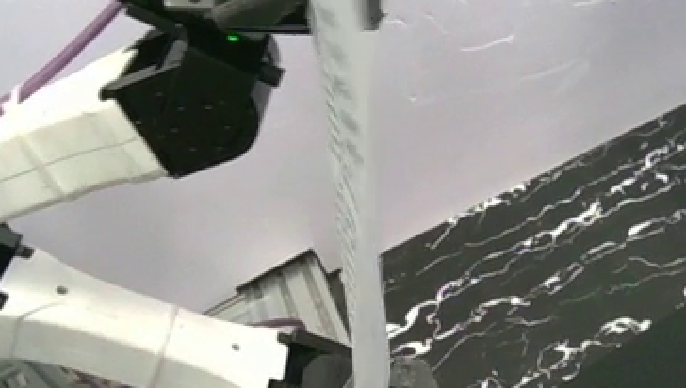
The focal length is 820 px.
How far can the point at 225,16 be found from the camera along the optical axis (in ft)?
0.97

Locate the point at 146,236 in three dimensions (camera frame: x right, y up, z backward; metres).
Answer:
(-0.200, -0.046, -0.868)

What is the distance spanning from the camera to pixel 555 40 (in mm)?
870

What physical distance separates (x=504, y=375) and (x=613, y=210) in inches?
8.77

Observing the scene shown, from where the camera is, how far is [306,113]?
844 mm

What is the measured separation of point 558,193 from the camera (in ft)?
2.80

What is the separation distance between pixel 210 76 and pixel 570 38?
1.877ft

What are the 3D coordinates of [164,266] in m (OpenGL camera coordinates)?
(-0.186, -0.079, -0.890)

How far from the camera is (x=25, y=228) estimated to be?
2.747ft

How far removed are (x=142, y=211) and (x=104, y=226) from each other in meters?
0.04

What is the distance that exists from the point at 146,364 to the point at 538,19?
53.7 cm

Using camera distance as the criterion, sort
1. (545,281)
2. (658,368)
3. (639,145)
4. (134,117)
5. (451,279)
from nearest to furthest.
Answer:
(134,117), (658,368), (545,281), (451,279), (639,145)

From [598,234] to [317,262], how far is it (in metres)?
0.32

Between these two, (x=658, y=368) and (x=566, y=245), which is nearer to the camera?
(x=658, y=368)

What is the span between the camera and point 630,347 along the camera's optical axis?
0.66m

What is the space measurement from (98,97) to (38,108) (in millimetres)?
44

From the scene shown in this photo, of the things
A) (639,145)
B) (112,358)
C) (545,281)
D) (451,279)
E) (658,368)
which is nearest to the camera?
(112,358)

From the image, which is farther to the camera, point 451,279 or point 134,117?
point 451,279

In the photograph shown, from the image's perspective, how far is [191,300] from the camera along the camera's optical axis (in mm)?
922

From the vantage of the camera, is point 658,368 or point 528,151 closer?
point 658,368

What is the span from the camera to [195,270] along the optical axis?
904mm

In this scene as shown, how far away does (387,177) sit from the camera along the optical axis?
2.964 feet

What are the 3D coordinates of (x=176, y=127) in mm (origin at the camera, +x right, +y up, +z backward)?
(-81, 32, -422)
